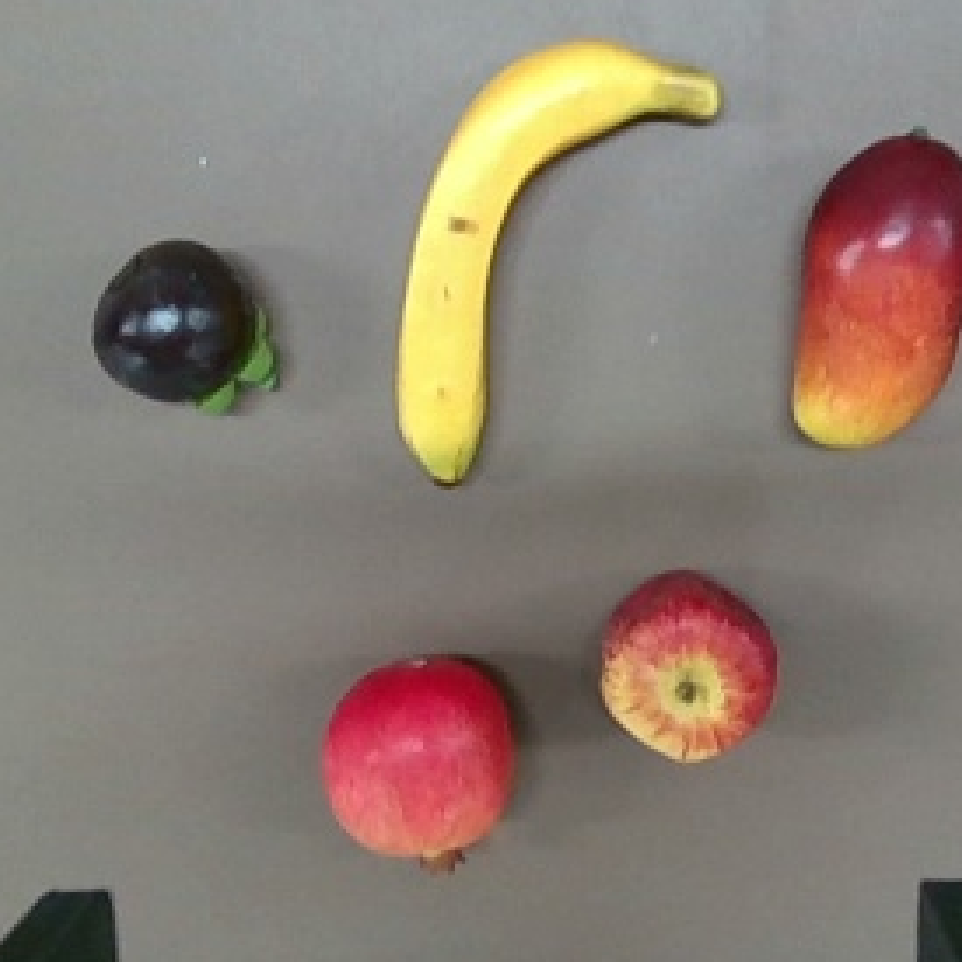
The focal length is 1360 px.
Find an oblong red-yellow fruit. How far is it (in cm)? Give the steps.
Pixel: (883, 292)
Edges: (871, 443), (898, 136)
Size in pixels = √((898 - 871)² + (443 - 136)²) = 308 px
True size ≈ 11.5 cm
Depth = focal length × true size / size in pixels = 1360 × 11.5 / 308 = 50.8 cm
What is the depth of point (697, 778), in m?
0.59
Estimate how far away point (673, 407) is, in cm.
55.9
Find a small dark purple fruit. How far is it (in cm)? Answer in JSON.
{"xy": [176, 323], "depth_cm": 50.5}
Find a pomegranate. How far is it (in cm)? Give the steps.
Pixel: (425, 757)
Edges: (419, 659), (419, 862)
Size in pixels = 862 - 659 = 203 px
True size ≈ 7.9 cm
Depth = focal length × true size / size in pixels = 1360 × 7.9 / 203 = 52.9 cm
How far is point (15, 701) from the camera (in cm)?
59.0
